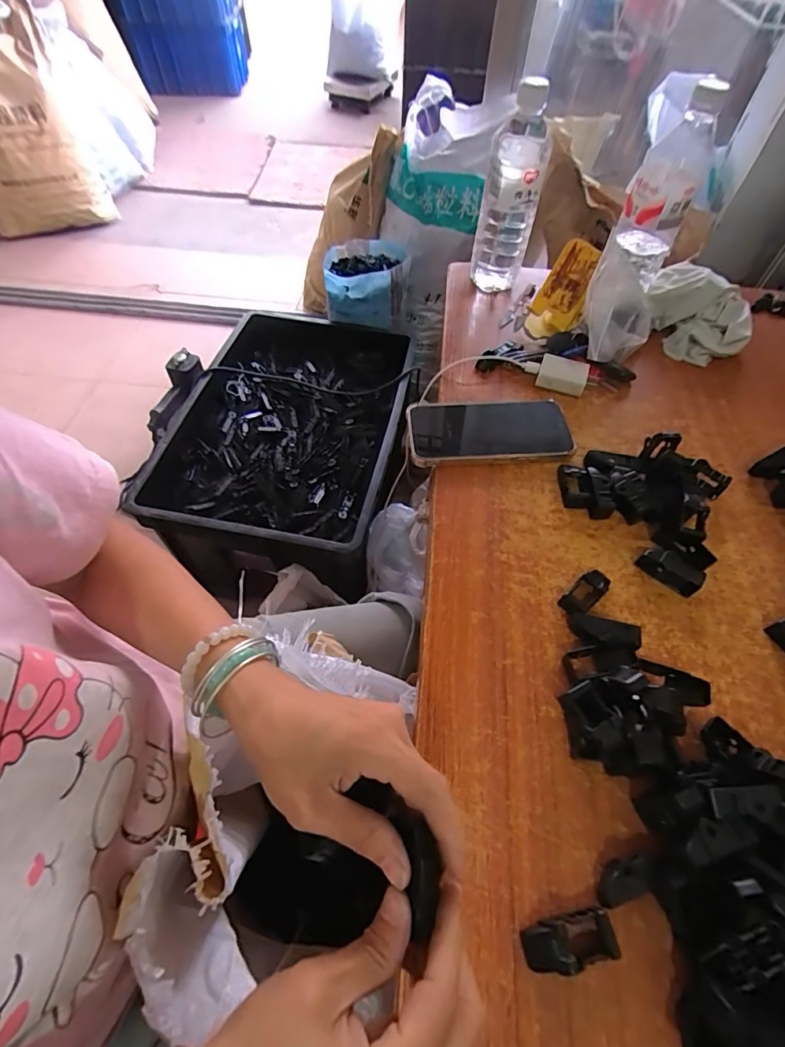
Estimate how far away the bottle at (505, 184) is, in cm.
57.4
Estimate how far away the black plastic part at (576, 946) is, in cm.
25.9
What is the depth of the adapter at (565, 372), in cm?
52.8
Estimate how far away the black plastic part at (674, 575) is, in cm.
39.5
